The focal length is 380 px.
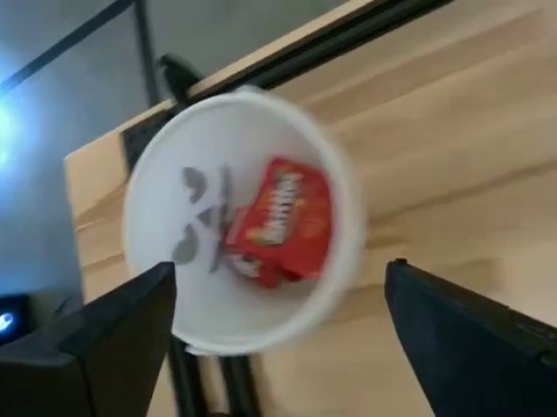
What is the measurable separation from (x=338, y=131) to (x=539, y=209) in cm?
14.4

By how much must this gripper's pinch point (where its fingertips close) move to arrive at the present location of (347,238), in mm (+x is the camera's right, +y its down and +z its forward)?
(34, -5, 90)

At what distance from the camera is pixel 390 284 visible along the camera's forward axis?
0.107 meters

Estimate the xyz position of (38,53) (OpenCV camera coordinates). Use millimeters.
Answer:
(-1114, -721, 1655)

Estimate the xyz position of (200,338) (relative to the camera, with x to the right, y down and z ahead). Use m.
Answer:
(-0.045, 0.074, 0.210)

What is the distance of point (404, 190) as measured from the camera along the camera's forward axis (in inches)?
11.16

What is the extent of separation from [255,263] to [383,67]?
0.588 feet

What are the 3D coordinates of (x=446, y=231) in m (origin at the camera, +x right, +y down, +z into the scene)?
(0.116, 0.016, 0.271)

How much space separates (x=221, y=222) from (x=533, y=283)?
0.217 meters

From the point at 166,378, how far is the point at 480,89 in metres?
0.337

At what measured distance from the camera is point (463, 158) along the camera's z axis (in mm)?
270

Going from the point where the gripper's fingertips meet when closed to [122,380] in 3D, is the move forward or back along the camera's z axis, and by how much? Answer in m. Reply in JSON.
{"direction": "back", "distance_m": 0.039}

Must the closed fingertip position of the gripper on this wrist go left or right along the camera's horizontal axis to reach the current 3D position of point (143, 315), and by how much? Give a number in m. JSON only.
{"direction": "left", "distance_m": 0.031}

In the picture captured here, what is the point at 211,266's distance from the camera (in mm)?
287

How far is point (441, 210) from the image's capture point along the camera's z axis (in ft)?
0.896

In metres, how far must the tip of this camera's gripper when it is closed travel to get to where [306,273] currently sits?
0.154

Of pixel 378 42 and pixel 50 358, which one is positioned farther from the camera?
pixel 378 42

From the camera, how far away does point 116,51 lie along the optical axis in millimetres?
1467

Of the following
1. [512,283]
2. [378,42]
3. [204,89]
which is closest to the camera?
[512,283]

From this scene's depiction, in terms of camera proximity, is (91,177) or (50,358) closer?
(50,358)

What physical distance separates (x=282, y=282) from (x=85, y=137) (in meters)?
1.495

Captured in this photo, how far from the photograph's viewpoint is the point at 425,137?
11.06 inches

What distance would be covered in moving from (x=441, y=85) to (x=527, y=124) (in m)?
0.061

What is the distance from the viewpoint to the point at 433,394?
0.286 feet

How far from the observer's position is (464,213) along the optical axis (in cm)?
26.7

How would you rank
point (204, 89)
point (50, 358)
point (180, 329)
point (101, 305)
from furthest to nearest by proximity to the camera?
1. point (204, 89)
2. point (180, 329)
3. point (101, 305)
4. point (50, 358)

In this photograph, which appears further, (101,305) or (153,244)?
(153,244)
